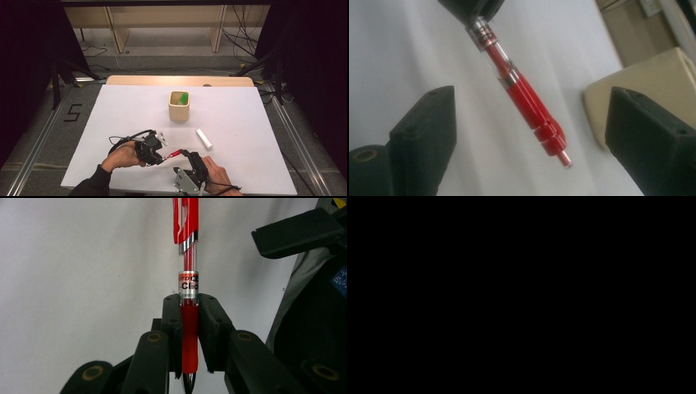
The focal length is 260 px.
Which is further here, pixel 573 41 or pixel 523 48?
pixel 573 41

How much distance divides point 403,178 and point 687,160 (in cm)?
7.5

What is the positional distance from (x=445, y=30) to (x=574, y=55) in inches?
8.06

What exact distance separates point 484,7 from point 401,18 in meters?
0.06

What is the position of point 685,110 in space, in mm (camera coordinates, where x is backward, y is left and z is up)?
(-237, -147, -11)

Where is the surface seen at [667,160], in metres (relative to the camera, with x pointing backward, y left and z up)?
(-0.073, -0.040, -0.017)

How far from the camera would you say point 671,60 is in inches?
9.60

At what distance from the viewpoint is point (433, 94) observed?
0.290 ft

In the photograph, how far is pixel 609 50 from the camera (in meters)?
0.47

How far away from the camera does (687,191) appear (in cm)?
7.3

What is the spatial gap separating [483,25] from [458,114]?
6.5 cm

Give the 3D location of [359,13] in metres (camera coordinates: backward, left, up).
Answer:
(-0.136, 0.093, 0.048)

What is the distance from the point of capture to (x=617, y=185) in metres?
0.30

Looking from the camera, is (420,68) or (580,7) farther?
(580,7)

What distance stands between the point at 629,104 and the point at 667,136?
0.02m

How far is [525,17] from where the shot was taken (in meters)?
0.28

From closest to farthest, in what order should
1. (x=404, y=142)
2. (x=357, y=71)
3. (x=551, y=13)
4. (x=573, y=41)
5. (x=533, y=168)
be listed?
(x=404, y=142)
(x=357, y=71)
(x=533, y=168)
(x=551, y=13)
(x=573, y=41)

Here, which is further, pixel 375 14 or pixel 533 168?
pixel 533 168

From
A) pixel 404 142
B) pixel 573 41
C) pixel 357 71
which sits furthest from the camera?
pixel 573 41

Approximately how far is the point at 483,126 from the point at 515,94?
0.191 ft

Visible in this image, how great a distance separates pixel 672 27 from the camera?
1.34 metres

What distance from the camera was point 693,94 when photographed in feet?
0.77

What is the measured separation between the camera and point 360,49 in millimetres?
131
